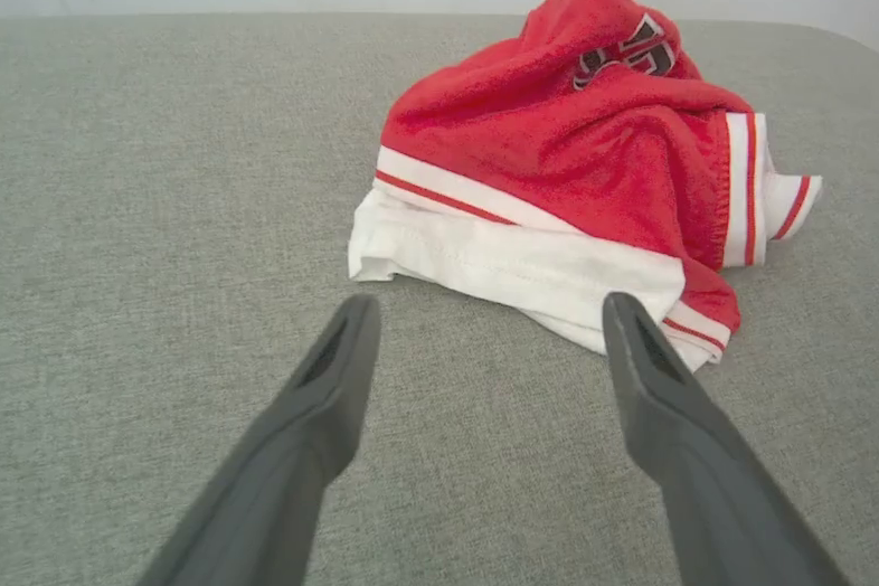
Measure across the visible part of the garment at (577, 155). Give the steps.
Real size ≈ 18.2 cm
Opposite edges: (397, 101), (802, 222)
Apparent size = √((802 − 397)² + (222 − 101)²) = 423 px
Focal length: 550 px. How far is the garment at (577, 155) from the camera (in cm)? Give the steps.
Distance from the camera = focal length × real size / apparent size = 550 × 18.2 / 423 = 23.7 cm
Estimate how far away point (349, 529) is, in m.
0.171
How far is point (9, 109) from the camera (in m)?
0.264
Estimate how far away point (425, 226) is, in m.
0.224
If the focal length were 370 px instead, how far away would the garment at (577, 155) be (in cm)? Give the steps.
Distance from the camera = focal length × real size / apparent size = 370 × 18.2 / 423 = 15.9 cm
